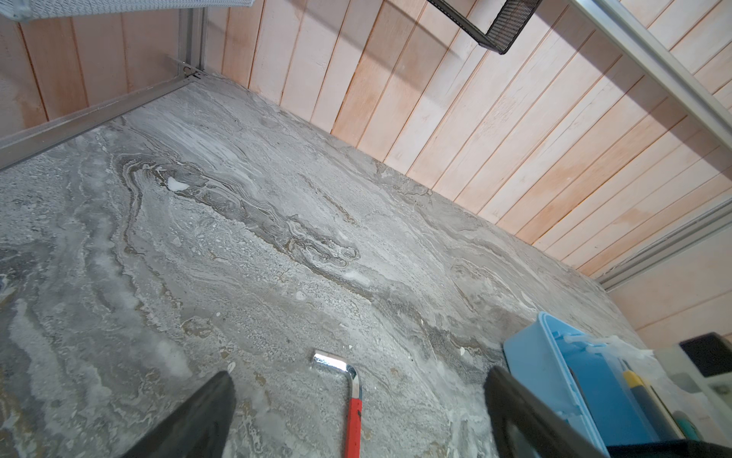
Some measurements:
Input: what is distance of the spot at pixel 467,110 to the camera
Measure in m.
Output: Approx. 0.545 meters
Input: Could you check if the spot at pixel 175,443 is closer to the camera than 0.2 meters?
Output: Yes
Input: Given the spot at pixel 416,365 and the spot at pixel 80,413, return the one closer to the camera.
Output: The spot at pixel 80,413
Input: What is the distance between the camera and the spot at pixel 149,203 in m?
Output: Approx. 0.260 meters
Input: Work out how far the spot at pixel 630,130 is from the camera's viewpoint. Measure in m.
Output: Approx. 0.540 meters
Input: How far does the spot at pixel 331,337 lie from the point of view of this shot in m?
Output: Approx. 0.258 meters
